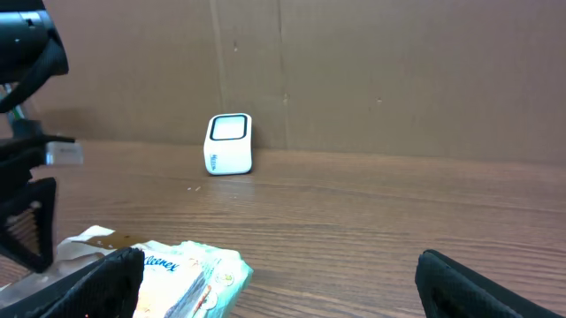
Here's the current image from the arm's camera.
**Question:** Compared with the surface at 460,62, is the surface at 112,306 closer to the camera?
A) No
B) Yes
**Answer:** B)

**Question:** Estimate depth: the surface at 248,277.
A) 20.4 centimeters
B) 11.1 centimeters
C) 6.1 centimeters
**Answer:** A)

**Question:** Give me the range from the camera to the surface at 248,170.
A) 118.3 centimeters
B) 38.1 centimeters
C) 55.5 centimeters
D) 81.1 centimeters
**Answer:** C)

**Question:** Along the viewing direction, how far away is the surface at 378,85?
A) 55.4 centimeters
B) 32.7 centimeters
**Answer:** A)

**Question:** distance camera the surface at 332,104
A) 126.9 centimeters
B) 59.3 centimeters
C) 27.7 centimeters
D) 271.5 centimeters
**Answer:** B)

